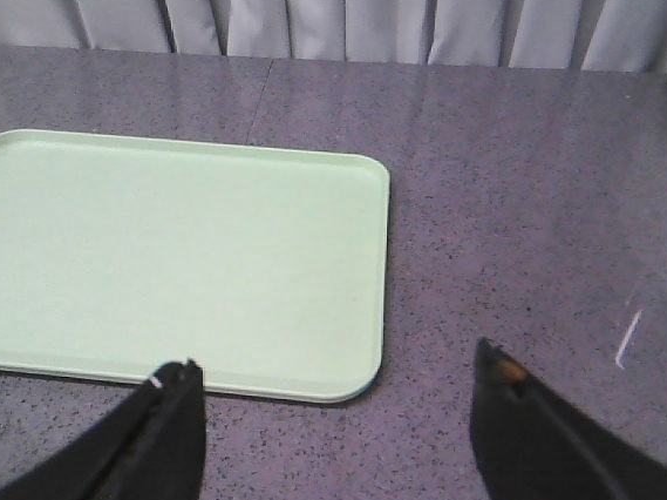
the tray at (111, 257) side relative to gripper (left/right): left
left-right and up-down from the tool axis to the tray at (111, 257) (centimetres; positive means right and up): (-16.4, -9.4)
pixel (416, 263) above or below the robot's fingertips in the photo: above
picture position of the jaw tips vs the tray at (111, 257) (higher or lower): lower
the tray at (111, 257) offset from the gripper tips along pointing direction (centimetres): 30.5
